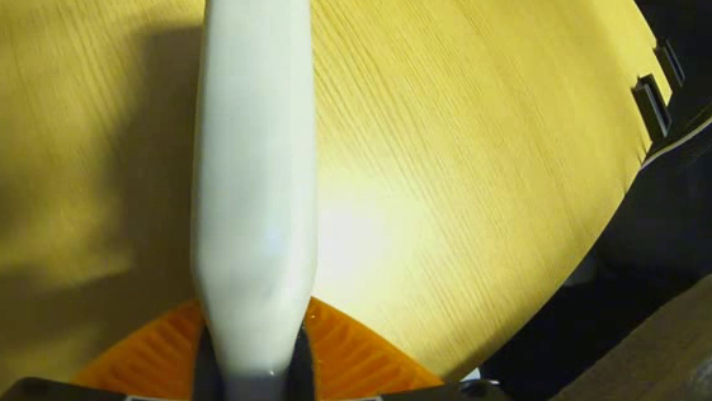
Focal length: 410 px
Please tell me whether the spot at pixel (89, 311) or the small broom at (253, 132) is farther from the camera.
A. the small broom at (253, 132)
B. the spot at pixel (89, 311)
B
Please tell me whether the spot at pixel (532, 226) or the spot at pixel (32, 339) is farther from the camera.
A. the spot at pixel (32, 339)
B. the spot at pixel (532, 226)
B
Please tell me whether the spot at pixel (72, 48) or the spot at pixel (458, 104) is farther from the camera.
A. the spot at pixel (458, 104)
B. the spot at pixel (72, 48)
A
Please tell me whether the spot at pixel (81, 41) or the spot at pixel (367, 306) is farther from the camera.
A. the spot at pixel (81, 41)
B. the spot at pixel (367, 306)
B
